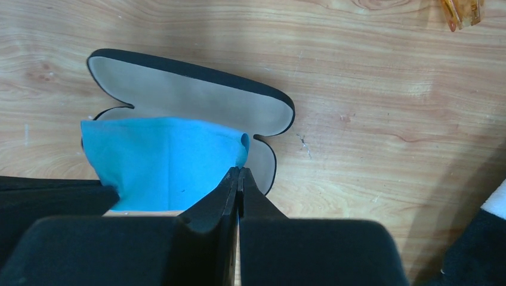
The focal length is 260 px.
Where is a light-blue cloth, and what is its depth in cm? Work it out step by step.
Position in the image: (164, 158)
Endpoints: (90, 164), (243, 164)
Apparent size = 243 - 90 = 153 px
Physical size ≈ 9.7 cm
Depth = focal length × physical size / apparent size = 260 × 9.7 / 153 = 16.5 cm
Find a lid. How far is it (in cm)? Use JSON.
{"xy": [164, 86], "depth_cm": 21.5}
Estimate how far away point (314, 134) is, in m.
0.233
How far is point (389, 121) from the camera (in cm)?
22.6
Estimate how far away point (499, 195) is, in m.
0.192
